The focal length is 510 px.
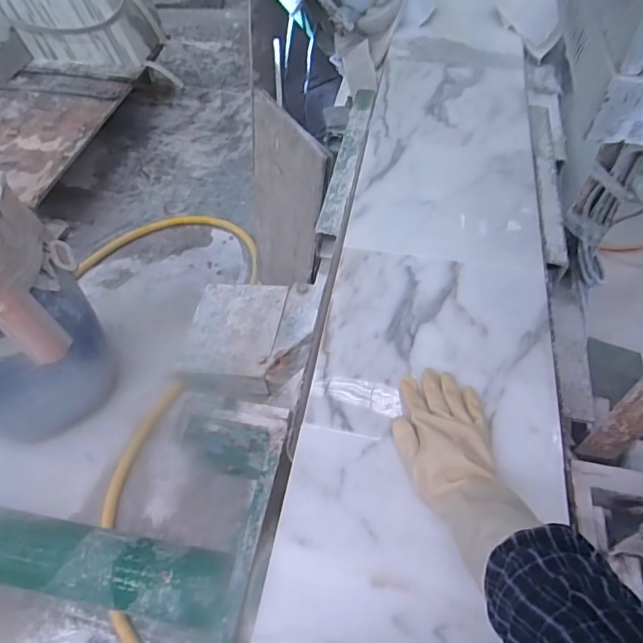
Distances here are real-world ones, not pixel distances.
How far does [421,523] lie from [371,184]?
558 mm

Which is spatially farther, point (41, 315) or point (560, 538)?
point (41, 315)

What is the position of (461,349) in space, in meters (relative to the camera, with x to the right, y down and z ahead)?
(0.185, 0.037, 0.667)

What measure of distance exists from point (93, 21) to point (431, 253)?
6.097 feet

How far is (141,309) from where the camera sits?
166.5cm

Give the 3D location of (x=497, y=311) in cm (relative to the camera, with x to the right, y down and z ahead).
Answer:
(24.3, -1.4, 70.0)

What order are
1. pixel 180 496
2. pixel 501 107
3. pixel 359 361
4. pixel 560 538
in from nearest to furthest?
pixel 560 538
pixel 359 361
pixel 501 107
pixel 180 496

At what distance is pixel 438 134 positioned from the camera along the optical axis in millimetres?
947

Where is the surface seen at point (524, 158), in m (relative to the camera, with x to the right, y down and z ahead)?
(0.357, -0.287, 0.891)

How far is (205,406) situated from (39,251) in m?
0.723

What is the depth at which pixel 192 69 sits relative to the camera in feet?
7.803

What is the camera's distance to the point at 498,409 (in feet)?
2.025

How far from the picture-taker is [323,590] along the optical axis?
500 millimetres

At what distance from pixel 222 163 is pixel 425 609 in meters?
1.882

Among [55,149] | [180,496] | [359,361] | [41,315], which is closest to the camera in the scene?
[359,361]

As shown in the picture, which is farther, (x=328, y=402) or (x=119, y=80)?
(x=119, y=80)

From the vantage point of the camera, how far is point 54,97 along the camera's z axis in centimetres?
197.8

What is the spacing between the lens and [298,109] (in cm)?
159.7

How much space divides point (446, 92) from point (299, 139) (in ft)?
1.031

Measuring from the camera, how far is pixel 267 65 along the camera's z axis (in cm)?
158.3

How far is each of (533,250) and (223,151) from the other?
162.0cm

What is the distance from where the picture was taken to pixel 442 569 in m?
0.511

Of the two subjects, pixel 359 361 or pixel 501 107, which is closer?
pixel 359 361
